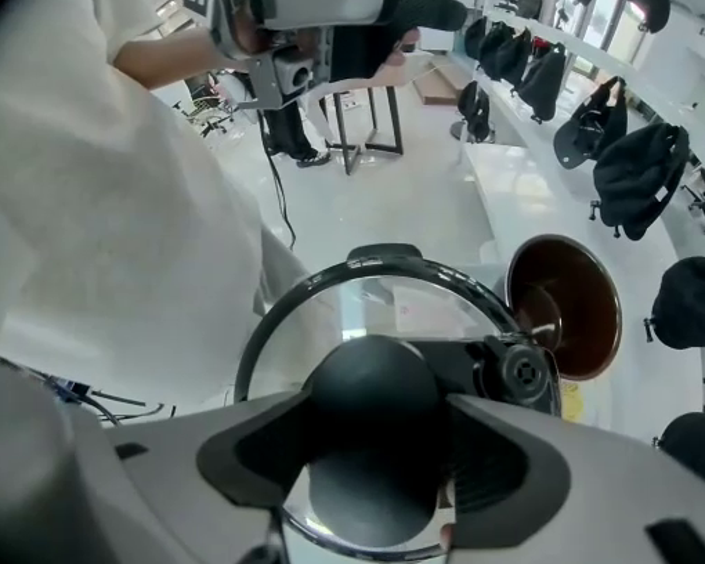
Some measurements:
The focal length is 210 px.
[request] which one closer to camera, point [431, 400] or point [422, 267]?
[reply] point [431, 400]
[request] Is point [550, 148] nearer the camera than the round black knob near [369, 371], or is it the reverse?
[reply] the round black knob near [369, 371]
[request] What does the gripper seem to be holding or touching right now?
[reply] It appears to be at a clear, round lid with a black rim and a dark knob.
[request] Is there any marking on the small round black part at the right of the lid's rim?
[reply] Yes, it has a cross-like pattern of small openings on its face.
[request] what depth is point [571, 220] at
No need to be exact.
[reply] 386 mm
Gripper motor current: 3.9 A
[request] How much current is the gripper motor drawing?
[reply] The gripper motor is drawing 3.9 A.
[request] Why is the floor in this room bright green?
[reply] It isn't green; the floor is white or pale grey.
